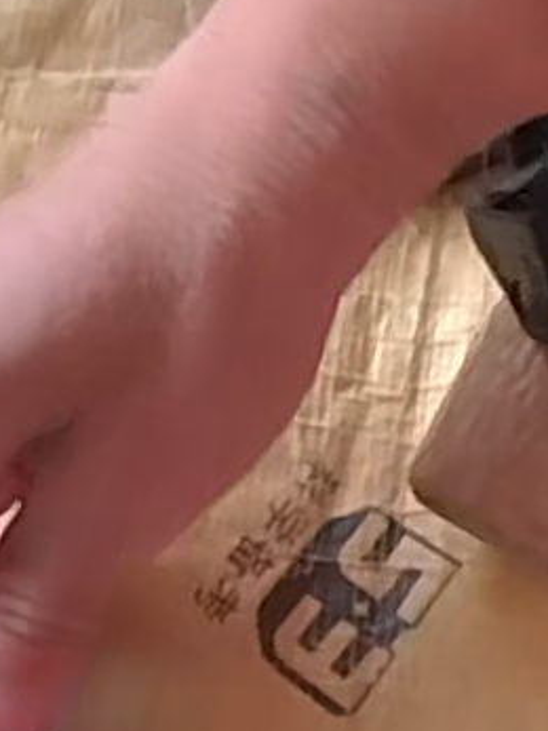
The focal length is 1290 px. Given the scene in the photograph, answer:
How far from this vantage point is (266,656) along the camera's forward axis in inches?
10.21

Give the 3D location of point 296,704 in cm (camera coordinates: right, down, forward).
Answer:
(0.5, 6.8, 25.6)

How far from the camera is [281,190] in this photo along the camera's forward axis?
0.195 m

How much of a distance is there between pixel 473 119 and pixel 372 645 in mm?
109

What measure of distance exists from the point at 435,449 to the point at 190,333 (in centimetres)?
7.6

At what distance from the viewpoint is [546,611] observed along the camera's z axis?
0.851 feet

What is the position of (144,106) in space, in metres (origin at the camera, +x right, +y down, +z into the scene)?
(-0.020, -0.039, 0.205)

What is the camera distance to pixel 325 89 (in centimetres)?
19.5

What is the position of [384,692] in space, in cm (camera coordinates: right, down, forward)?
(2.3, 6.6, 25.7)

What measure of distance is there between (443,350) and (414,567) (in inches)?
2.00

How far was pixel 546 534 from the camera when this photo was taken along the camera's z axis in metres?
0.249

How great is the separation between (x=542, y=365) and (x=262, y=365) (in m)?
0.079

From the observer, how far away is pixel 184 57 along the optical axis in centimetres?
20.7

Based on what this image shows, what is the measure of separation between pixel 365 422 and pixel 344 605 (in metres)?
0.041

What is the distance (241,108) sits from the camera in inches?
7.83

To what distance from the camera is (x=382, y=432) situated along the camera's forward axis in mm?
282

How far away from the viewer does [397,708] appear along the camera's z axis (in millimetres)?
255
